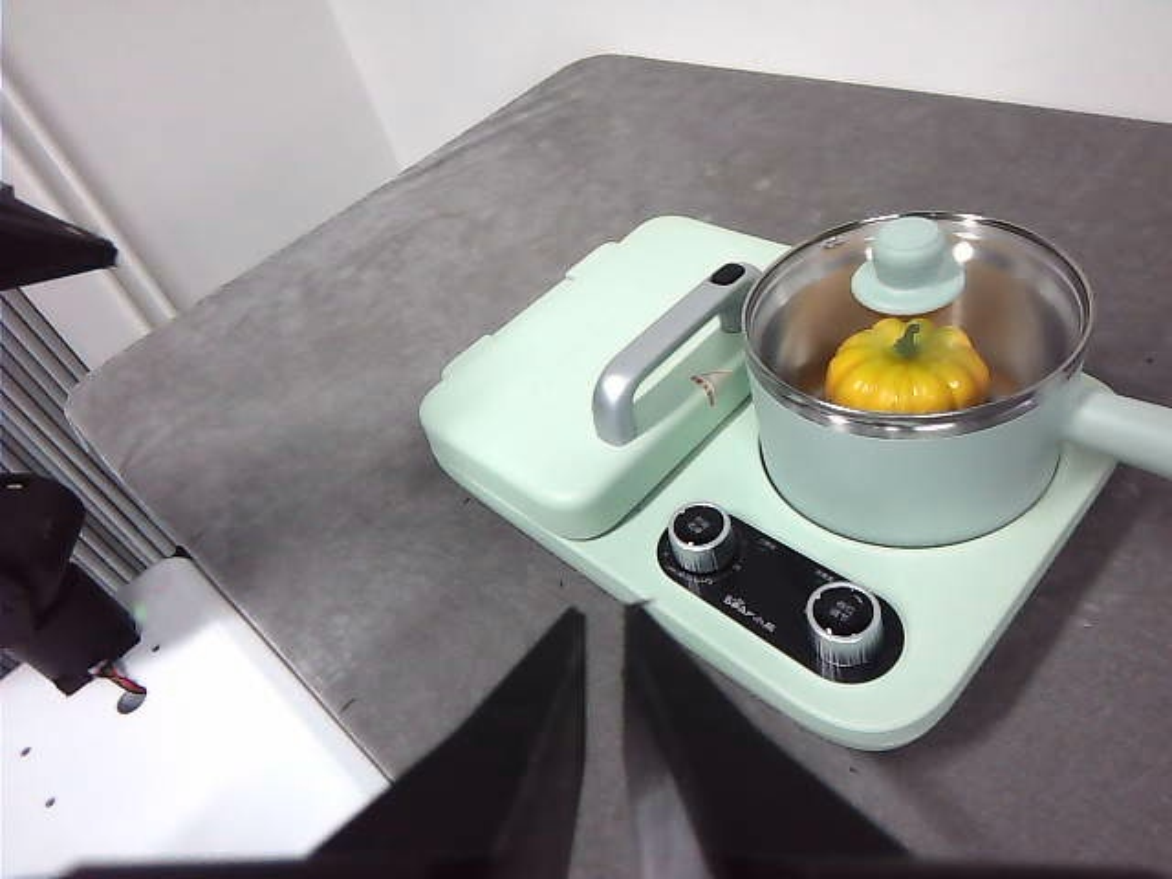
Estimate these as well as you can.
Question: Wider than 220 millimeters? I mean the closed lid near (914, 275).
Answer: no

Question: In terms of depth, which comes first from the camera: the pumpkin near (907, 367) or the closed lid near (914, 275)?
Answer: closed lid

